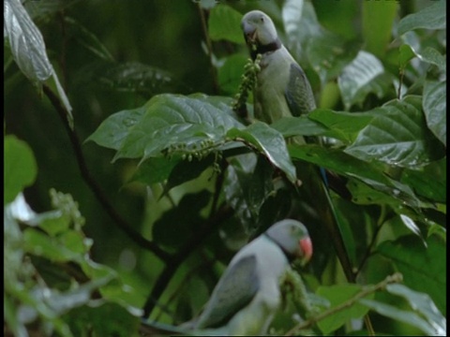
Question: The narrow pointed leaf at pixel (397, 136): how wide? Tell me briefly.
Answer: Somewhere near 0.3 feet.

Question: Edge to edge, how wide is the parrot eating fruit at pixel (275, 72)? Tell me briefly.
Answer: 0.2 feet wide.

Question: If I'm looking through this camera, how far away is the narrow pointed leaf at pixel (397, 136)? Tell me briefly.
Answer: It's roughly 6.8 feet from the lens.

